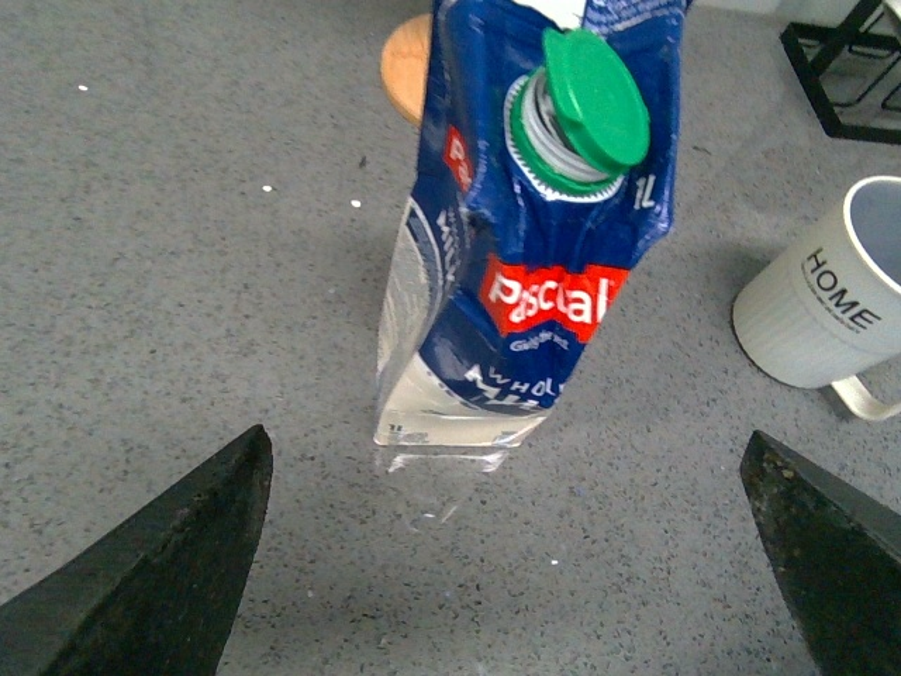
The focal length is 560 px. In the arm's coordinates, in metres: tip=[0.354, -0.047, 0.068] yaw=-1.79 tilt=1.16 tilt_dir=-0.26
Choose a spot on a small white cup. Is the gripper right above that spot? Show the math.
Small white cup: pixel (818, 317)
Going straight down, the gripper lands at: (421, 632)
Offset right in the picture ≈ 0.191 m
Offset up in the picture ≈ 0.140 m
Picture right, in the arm's axes = (cos(yaw), sin(yaw)) = (cos(-1.79), sin(-1.79)) = (-0.217, -0.976)
Picture up, in the arm's axes = (-sin(yaw), cos(yaw)) = (0.976, -0.217)
Move = offset right × picture right + offset up × picture up = 0.191 × (-0.217, -0.976) + 0.140 × (0.976, -0.217) = (0.095, -0.217) m
Goal = tip + move = (0.354, -0.047) + (0.095, -0.217) = (0.449, -0.264) m
Distance to move = √(0.095² + (-0.217)²) = 0.237 m
Lined up (within 0.02 m)? 0.237 ≥ 0.02, so no
